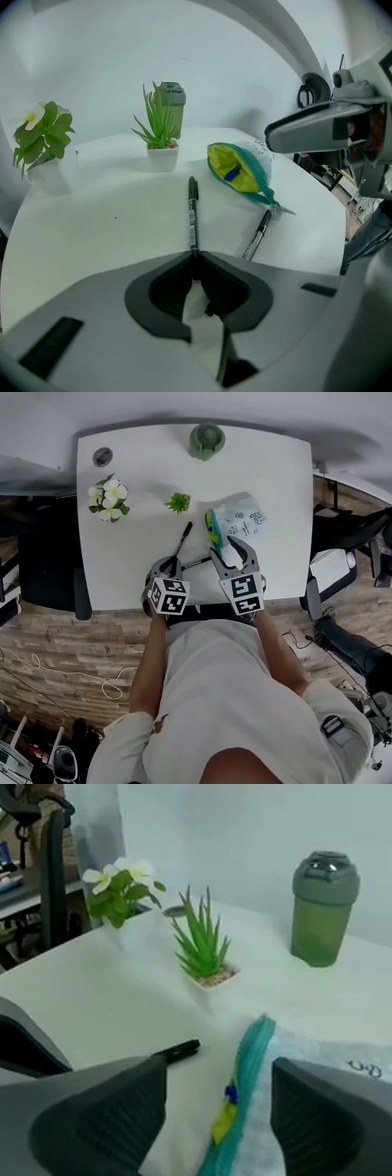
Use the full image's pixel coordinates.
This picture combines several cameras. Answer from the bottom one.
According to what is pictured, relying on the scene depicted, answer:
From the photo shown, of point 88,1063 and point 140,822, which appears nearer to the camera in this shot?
point 88,1063

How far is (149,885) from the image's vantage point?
32.4 cm

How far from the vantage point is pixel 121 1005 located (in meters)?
0.297

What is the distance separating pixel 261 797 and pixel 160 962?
0.426 metres

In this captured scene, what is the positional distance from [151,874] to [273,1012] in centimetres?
26.2

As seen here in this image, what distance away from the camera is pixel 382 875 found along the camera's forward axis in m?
0.342

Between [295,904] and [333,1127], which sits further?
[295,904]

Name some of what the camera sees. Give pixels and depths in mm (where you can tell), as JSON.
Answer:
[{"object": "pencil pouch", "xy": [251, 1073]}, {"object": "green bottle", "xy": [323, 910], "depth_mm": 258}]

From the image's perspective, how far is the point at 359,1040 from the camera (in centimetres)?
21.4

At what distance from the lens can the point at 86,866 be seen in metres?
0.776

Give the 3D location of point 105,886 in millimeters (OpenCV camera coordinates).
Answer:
(-121, -119, 289)

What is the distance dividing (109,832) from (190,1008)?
57.3 cm

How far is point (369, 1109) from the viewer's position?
2.01 inches

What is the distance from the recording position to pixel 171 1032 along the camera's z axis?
25.8cm

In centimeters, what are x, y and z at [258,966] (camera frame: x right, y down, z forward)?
(9.0, -1.8, 33.6)

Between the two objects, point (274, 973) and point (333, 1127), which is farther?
point (274, 973)

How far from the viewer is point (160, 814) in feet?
1.811

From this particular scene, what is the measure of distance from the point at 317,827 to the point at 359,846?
96mm
